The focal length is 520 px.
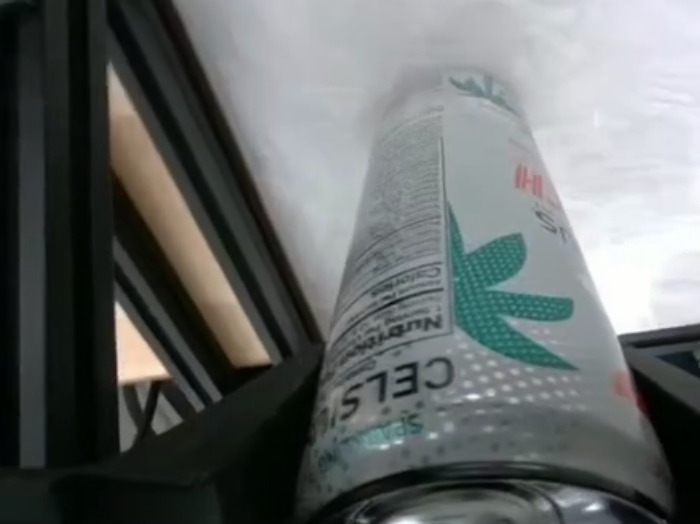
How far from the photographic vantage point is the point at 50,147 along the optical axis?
0.130 metres

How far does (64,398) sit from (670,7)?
207mm

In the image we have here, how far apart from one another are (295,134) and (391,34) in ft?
0.180

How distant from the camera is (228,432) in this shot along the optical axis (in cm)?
6.9

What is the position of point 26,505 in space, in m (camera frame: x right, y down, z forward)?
(-0.022, 0.017, 0.038)

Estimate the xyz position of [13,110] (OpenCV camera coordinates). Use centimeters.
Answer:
(-8.2, -3.7, 13.7)

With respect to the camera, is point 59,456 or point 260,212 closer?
point 59,456

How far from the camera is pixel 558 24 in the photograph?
0.554ft

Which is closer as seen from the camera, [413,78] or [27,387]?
[27,387]

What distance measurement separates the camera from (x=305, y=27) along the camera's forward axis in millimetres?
185

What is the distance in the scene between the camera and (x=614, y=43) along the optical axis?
169mm

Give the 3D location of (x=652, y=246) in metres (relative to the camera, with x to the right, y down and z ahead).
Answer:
(0.134, -0.007, 0.214)

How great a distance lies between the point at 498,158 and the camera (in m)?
0.132

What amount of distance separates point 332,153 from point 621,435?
16.5 cm

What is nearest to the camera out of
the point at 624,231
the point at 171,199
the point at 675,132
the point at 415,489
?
the point at 415,489

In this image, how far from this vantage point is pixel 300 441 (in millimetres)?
88

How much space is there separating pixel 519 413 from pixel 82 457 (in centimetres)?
9.9

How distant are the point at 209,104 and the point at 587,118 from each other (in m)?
0.145

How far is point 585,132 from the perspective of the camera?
0.190 metres

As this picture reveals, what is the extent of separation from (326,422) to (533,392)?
0.034m

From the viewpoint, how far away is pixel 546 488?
0.069 meters

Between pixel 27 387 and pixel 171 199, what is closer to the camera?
pixel 27 387

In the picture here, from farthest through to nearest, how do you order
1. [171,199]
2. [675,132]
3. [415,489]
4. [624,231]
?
1. [171,199]
2. [624,231]
3. [675,132]
4. [415,489]
